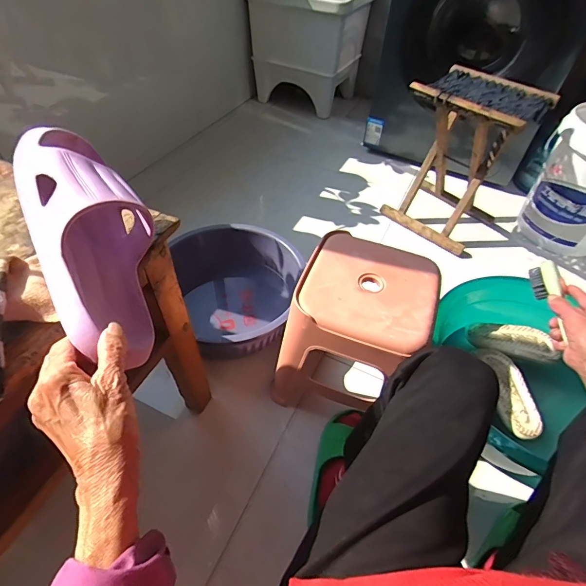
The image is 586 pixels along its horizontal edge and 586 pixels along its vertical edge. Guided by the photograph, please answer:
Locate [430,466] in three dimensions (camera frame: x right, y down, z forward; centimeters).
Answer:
(12.4, 15.6, 33.6)

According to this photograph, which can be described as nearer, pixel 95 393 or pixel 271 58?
pixel 95 393

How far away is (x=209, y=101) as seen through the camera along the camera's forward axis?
6.195ft

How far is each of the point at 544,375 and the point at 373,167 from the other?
980 mm

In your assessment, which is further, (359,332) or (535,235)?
(535,235)

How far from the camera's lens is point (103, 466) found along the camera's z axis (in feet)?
0.81

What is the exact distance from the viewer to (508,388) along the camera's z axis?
0.79 meters

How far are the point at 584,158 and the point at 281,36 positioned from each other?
1.24 m

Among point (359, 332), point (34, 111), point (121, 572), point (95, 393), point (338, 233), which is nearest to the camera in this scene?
point (121, 572)

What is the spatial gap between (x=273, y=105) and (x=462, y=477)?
187.4cm

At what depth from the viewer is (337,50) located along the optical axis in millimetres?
1548

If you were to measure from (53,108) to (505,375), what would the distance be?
84.83 inches

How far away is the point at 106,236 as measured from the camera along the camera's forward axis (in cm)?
38.6

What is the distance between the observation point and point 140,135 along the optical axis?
204.7cm

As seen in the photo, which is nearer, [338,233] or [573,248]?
[338,233]

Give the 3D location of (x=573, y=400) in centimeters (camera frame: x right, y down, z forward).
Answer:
(59.9, 23.0, 79.9)

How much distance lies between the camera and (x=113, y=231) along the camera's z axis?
39.9 centimetres

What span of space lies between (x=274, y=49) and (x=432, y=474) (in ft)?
5.93

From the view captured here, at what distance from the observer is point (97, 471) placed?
0.810 ft

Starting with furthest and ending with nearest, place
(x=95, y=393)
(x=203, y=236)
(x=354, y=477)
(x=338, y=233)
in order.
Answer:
(x=203, y=236)
(x=338, y=233)
(x=354, y=477)
(x=95, y=393)

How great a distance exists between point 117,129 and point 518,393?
86.00 inches

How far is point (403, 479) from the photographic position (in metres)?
0.34

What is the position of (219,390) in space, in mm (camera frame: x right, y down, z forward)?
(-166, 218, 841)
